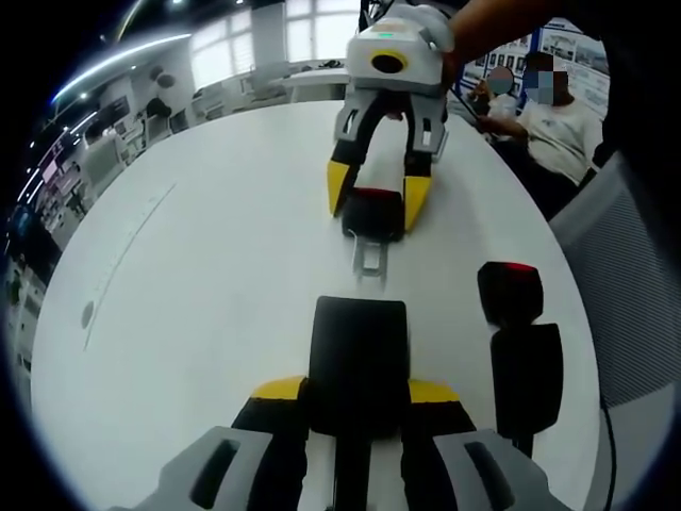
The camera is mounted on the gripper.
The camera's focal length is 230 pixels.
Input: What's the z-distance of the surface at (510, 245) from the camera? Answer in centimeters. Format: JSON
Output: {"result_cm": 19}
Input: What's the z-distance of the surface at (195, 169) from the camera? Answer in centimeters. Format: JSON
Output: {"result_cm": 30}
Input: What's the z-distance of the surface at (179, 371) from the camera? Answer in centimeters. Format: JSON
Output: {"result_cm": 12}
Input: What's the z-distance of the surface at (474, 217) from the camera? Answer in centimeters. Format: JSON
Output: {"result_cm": 21}
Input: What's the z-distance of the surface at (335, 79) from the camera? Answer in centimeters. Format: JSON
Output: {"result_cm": 146}
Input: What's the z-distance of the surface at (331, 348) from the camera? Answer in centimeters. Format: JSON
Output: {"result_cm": 11}
